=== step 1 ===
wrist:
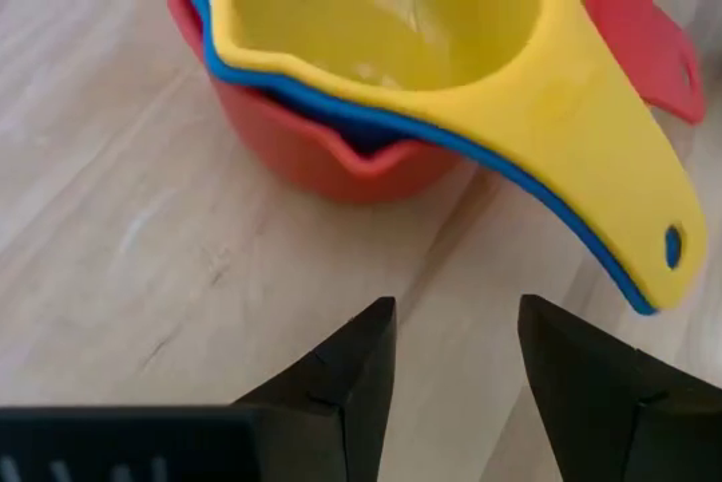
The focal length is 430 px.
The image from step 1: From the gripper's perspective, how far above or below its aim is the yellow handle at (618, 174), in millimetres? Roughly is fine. 38 up
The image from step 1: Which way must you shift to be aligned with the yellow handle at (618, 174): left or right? right
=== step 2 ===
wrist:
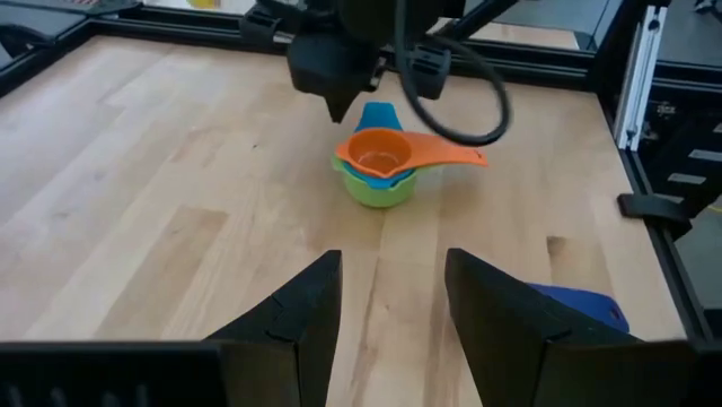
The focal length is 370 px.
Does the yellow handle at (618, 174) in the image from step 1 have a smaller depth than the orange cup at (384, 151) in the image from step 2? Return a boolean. True
